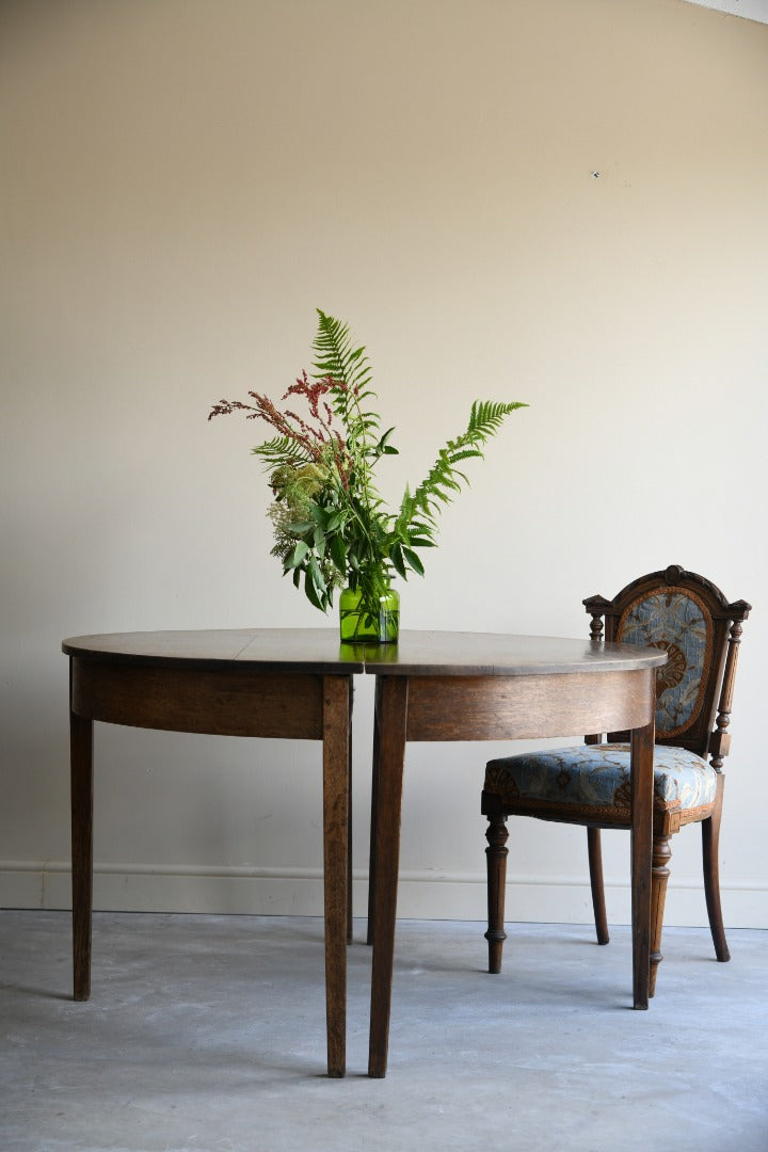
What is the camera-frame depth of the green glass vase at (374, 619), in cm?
229.1
